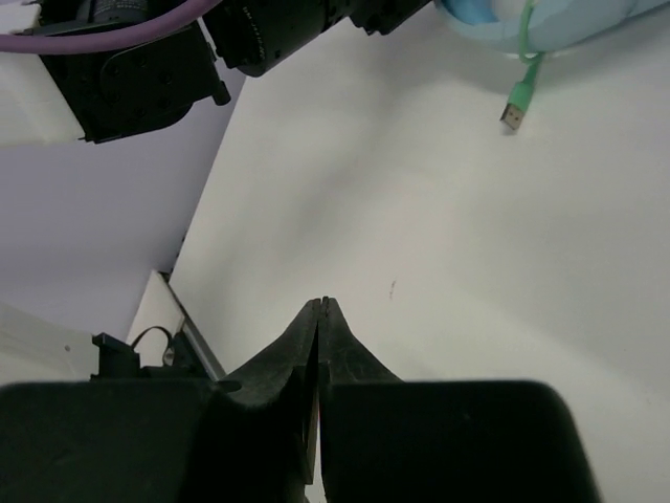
From the camera's point of view, is the spot at pixel (497, 205) more than 200 millimeters away? (Y/N) Y
Which lies at a shorter distance from the camera: the spot at pixel (29, 182) or the spot at pixel (556, 216)? the spot at pixel (556, 216)
I want to know how far the spot at pixel (573, 134) is from the camera. 240 millimeters
How far away from the viewer does the spot at pixel (32, 220) sit? 606 millimeters
Estimate how far from the lens the spot at pixel (27, 398) is. 33 millimeters
How far from the camera would you say the spot at pixel (98, 23) is? 186 millimeters
